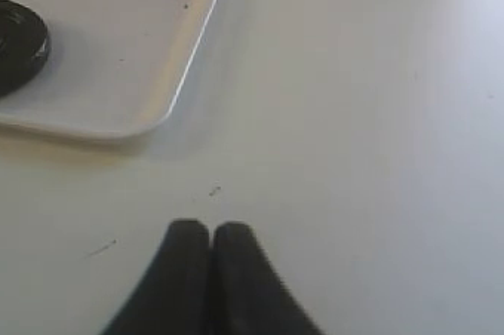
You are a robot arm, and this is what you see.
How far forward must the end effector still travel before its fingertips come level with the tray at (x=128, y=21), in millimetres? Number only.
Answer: 343
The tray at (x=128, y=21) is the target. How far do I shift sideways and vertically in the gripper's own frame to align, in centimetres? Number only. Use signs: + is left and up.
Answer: (4.6, -5.7)
